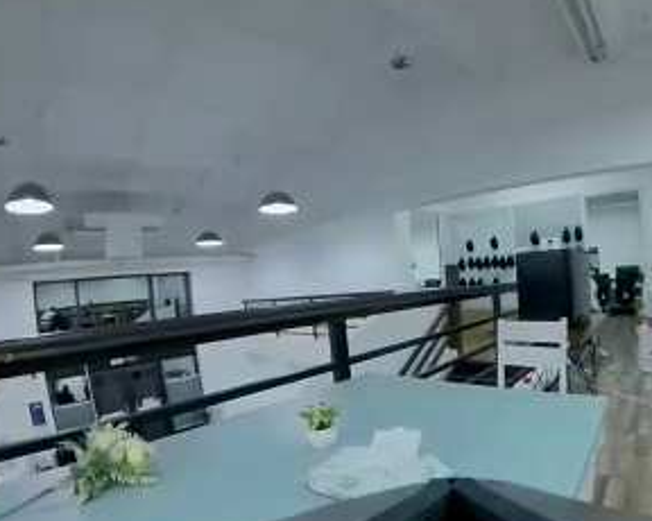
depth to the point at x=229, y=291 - 669.6 centimeters
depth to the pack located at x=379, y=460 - 44.5 centimeters
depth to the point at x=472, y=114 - 366.0 centimeters
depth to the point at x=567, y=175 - 289.5 centimeters
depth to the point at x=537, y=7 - 228.9 centimeters
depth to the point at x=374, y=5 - 270.0 centimeters
